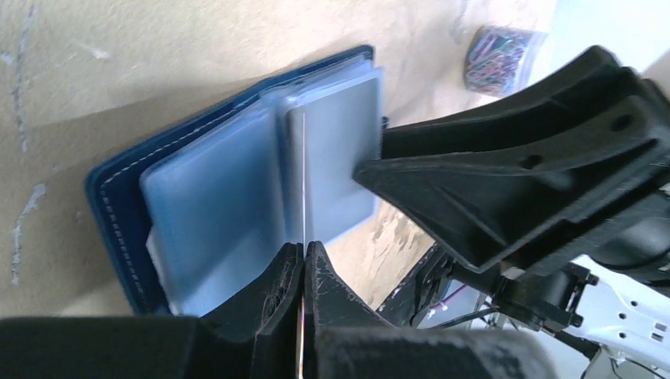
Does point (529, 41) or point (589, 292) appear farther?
point (589, 292)

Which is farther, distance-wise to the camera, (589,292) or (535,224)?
(589,292)

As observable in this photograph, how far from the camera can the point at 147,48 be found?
112 millimetres

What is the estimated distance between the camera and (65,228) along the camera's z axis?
111 mm

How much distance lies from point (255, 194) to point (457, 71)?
0.794ft

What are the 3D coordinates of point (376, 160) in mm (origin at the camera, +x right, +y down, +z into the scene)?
(21, -15, 194)

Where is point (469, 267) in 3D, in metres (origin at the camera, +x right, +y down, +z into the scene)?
(0.068, 0.040, 0.197)

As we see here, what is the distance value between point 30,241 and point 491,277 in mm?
464

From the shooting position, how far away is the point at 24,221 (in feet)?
0.334

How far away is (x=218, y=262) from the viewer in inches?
5.60

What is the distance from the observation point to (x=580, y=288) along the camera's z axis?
0.406 meters

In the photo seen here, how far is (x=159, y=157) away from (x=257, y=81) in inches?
2.12

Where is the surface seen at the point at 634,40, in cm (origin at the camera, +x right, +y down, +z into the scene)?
(40.7, -20.3, 52.3)

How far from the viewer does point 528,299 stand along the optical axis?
419 millimetres

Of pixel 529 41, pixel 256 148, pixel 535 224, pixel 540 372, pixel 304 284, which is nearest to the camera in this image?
pixel 540 372

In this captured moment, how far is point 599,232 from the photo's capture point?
0.165m

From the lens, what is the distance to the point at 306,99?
158 millimetres

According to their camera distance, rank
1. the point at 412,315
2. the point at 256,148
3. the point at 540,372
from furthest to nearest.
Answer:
the point at 412,315
the point at 256,148
the point at 540,372

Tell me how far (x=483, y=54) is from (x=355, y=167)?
0.197 m

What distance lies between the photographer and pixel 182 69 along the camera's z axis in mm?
124

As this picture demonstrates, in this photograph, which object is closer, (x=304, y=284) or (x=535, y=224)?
(x=304, y=284)

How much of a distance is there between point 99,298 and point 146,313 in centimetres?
1.7
